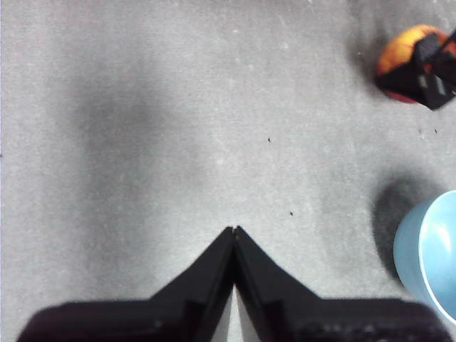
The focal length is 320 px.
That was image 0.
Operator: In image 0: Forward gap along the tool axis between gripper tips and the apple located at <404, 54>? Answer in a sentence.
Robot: In the gripper's forward direction, the gap from the tips to the apple located at <404, 54> measures 23.4cm.
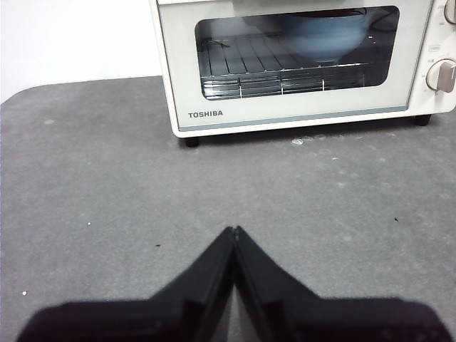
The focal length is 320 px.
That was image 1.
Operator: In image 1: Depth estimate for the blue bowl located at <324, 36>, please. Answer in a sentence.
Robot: The camera sees the blue bowl located at <324, 36> at a depth of 35.6cm.
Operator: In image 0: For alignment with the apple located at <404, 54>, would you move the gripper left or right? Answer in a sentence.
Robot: Relative to the gripper, the apple located at <404, 54> is on the right.
